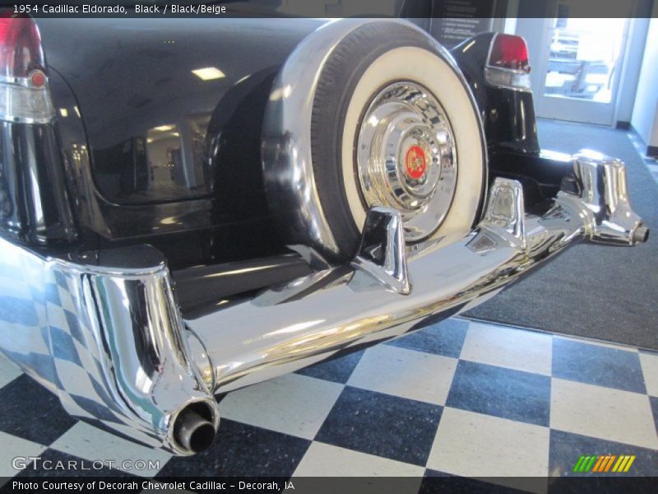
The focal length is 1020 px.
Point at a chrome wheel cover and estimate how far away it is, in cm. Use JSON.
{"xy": [407, 157], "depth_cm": 237.5}
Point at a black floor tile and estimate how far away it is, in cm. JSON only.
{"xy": [243, 454], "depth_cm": 229.4}
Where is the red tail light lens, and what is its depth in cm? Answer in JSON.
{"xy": [509, 53], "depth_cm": 288.9}
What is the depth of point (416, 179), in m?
2.41
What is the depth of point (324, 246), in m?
2.19
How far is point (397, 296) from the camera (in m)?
2.14
